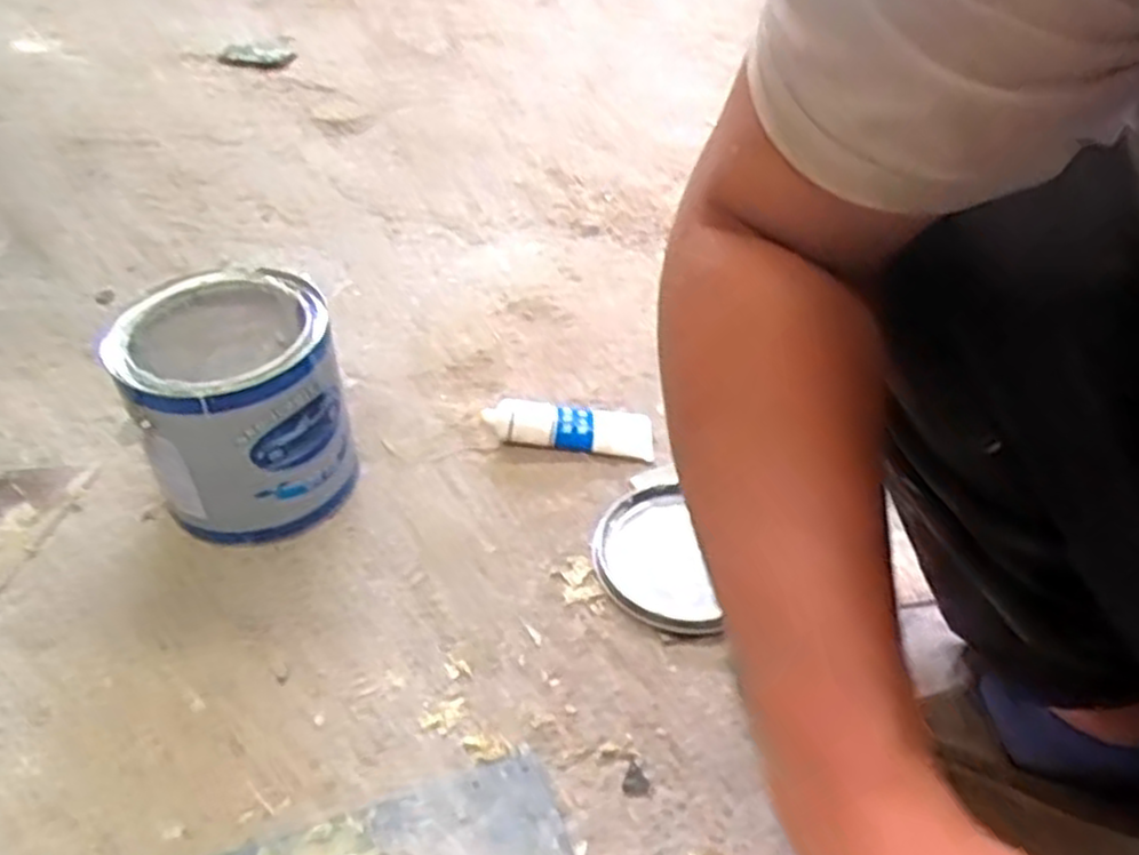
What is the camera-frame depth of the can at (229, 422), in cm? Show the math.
Edges: (185, 277), (301, 532)
Actual size across the view ≈ 21.8 cm
Size in the image = sqrt((301 - 185)^2 + (532 - 277)^2) = 280 px
Focal length ≈ 900 px
Distance from the camera = focal length * actual size / size in the image = 900 * 21.8 / 280 = 70.1 cm
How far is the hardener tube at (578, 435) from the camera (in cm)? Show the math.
Edges: (481, 415), (653, 439)
Actual size across the view ≈ 15.4 cm
Size in the image = sqrt((653 - 481)^2 + (439 - 415)^2) = 174 px
Distance from the camera = focal length * actual size / size in the image = 900 * 15.4 / 174 = 79.7 cm
